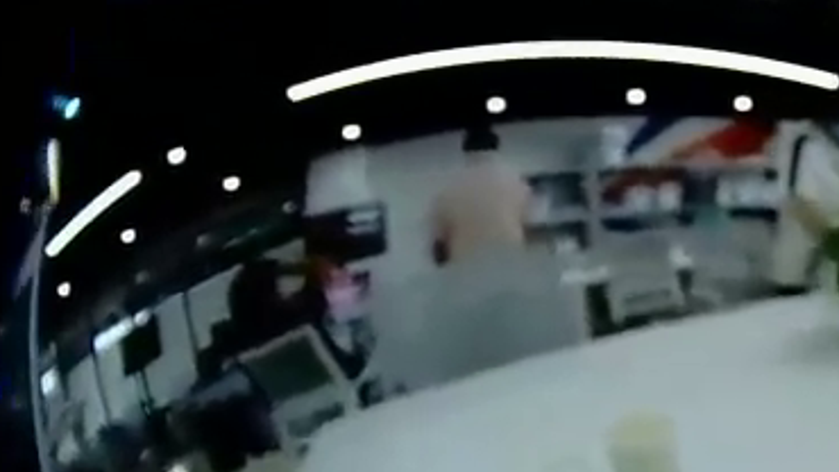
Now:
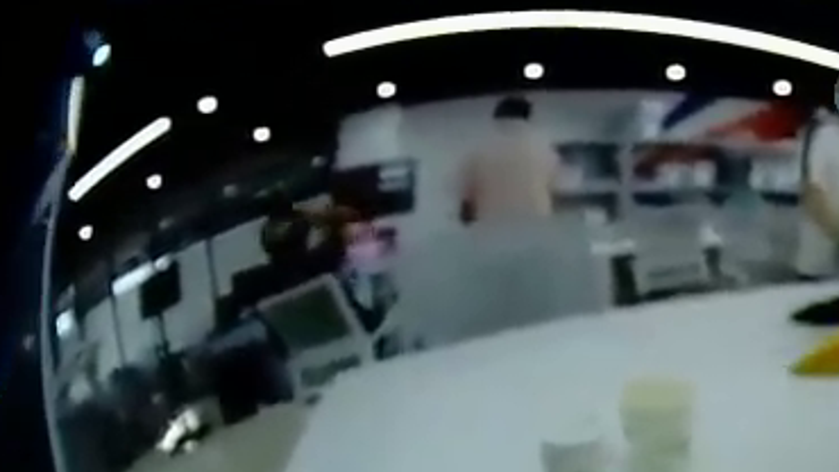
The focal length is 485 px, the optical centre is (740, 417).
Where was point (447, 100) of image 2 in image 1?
[413, 139]
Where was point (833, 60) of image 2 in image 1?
[790, 71]
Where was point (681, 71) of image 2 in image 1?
[641, 94]
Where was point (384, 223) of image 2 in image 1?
[358, 267]
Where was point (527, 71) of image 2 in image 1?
[489, 105]
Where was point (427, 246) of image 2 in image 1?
[403, 287]
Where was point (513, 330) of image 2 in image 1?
[494, 369]
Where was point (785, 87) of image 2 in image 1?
[746, 102]
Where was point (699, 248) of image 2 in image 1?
[671, 271]
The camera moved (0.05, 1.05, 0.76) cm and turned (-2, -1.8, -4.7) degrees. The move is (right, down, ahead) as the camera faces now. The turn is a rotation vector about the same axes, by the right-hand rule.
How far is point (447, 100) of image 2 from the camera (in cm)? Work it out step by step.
In image 1: (413, 139)
Lens distortion: too large to triangulate
Estimated depth ~ 343.7 cm
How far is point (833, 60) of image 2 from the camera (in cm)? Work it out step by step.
In image 1: (790, 71)
Lens distortion: too large to triangulate
Estimated depth ~ 362.2 cm
